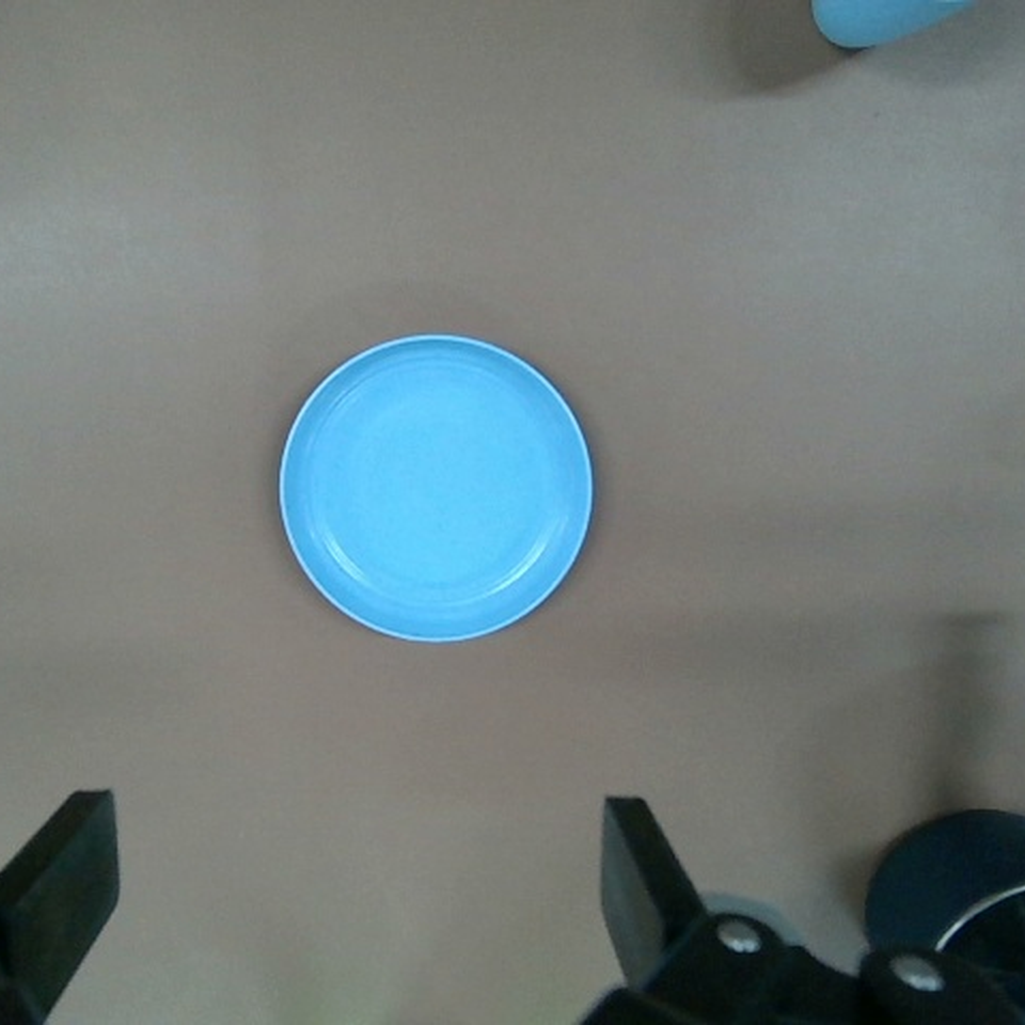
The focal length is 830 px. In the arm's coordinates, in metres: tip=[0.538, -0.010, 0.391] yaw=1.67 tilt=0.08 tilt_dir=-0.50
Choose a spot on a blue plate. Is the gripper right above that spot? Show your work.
Blue plate: pixel (436, 485)
Where the gripper would land: (426, 499)
Gap right in the picture ≈ 0.007 m
Gap up in the picture ≈ 0.009 m
Picture right, in the arm's axes = (cos(yaw), sin(yaw)) = (cos(1.67), sin(1.67)) = (-0.099, 0.995)
Picture up, in the arm's axes = (-sin(yaw), cos(yaw)) = (-0.995, -0.099)
Move = gap right × picture right + gap up × picture up = 0.007 × (-0.099, 0.995) + 0.009 × (-0.995, -0.099) = (-0.010, 0.006) m
Goal = tip + move = (0.538, -0.010) + (-0.010, 0.006) = (0.528, -0.004) m
Length of the move = √((-0.010)² + 0.006²) = 0.012 m
Lined up (within 0.02 m)? 0.012 < 0.02, so yes
